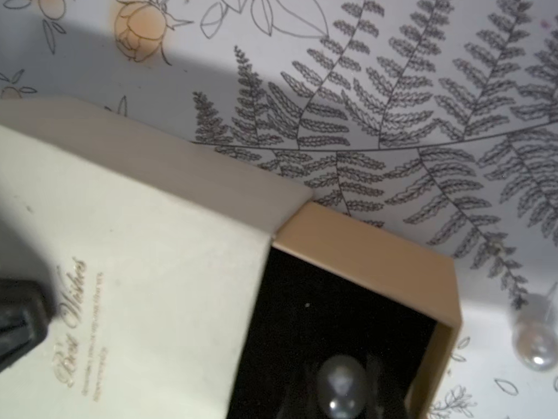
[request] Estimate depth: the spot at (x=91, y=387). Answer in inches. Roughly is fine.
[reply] 5
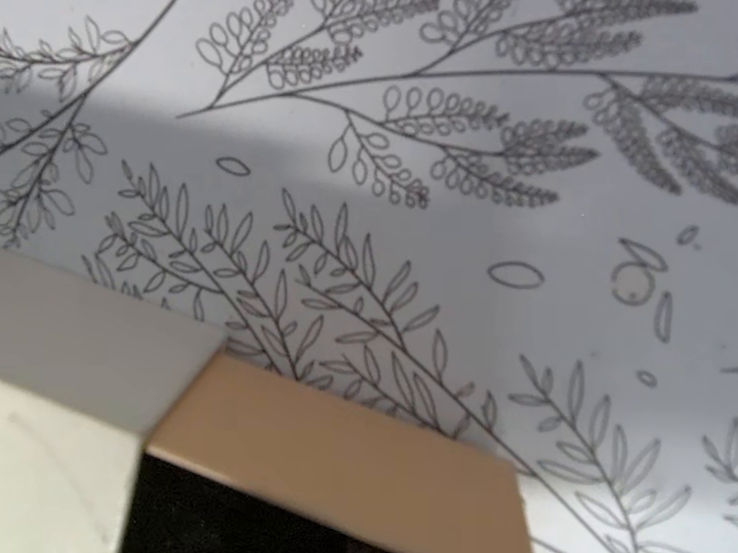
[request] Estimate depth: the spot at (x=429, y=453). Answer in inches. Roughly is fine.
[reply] 4
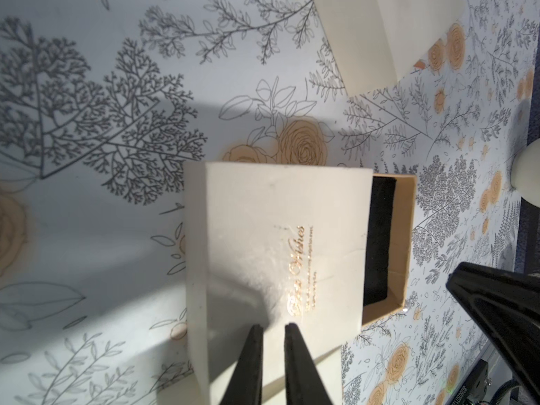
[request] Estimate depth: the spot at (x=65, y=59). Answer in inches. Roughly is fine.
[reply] 3
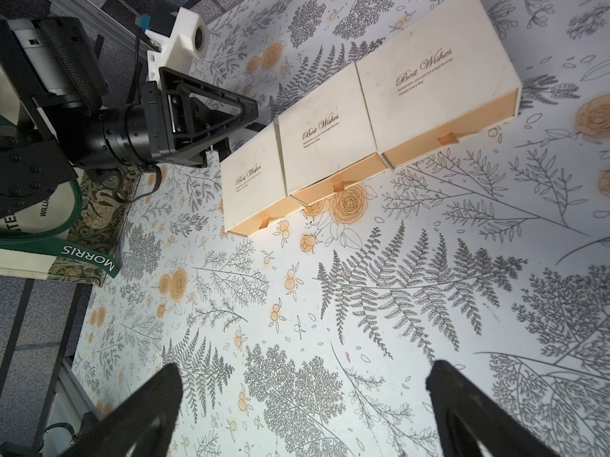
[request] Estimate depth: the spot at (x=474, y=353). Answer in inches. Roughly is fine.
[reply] 7
